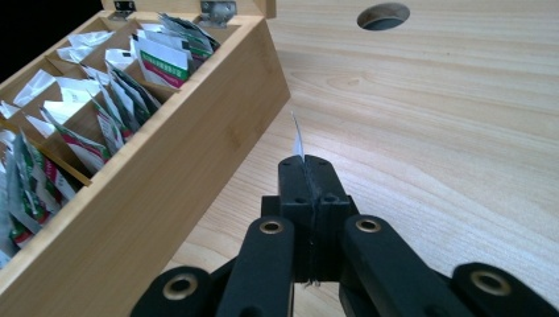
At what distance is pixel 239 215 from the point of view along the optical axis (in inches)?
7.68

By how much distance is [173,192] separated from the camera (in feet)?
0.577

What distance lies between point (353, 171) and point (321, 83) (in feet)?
0.315

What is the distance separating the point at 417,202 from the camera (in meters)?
0.166

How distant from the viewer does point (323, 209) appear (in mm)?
79

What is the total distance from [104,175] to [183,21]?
115mm

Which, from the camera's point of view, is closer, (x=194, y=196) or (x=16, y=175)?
(x=16, y=175)

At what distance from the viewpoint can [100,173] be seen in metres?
0.145

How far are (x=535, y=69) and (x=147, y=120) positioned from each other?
0.258m

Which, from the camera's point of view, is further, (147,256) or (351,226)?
(147,256)

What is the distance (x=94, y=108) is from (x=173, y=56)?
2.86 inches

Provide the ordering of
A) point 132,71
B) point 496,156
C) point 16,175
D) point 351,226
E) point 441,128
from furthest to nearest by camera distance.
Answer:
point 132,71
point 441,128
point 496,156
point 16,175
point 351,226

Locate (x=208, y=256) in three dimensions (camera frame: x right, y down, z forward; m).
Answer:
(-0.045, 0.063, 0.183)

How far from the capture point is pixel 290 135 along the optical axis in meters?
0.225

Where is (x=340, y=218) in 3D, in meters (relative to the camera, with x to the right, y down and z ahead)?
(0.017, 0.017, 0.080)

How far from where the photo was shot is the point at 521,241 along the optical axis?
0.462 ft

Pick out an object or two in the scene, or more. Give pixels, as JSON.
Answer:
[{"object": "white paper tea sachet", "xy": [297, 136]}]

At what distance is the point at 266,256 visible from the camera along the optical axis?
2.37 inches
